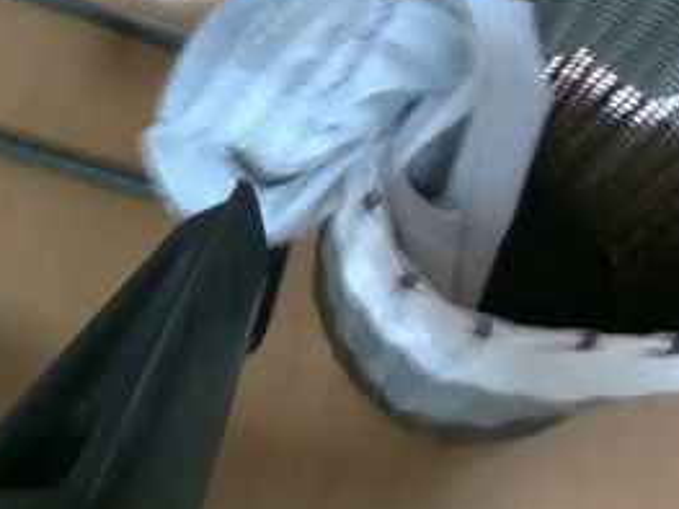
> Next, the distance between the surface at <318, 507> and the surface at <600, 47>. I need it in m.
About 0.477 m.
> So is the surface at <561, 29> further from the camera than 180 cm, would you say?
no
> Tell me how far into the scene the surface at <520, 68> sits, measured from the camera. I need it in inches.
Approximately 12.8 in.
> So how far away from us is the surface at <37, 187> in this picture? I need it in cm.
I'd say 72.5 cm.
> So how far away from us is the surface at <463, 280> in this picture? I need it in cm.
It's 40.1 cm away.
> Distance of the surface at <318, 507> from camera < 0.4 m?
no
